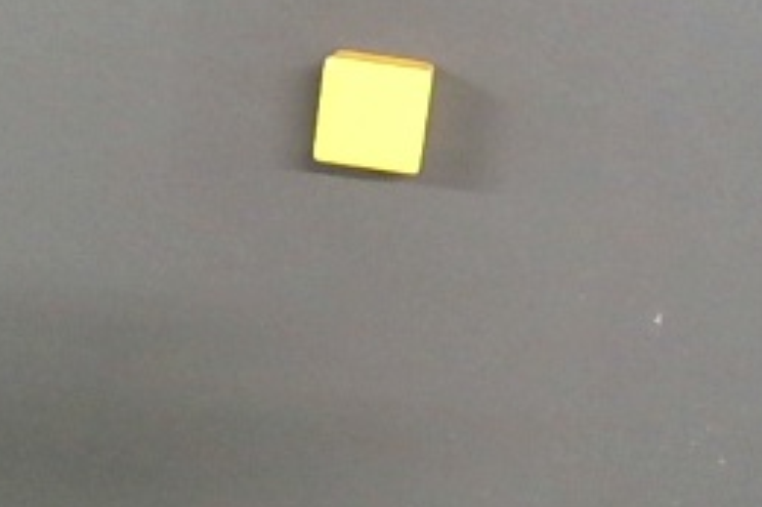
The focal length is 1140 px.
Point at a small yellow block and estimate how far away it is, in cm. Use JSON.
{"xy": [376, 95], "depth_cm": 53.1}
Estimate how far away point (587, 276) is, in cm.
59.3
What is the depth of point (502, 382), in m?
0.603
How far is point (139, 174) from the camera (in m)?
0.587
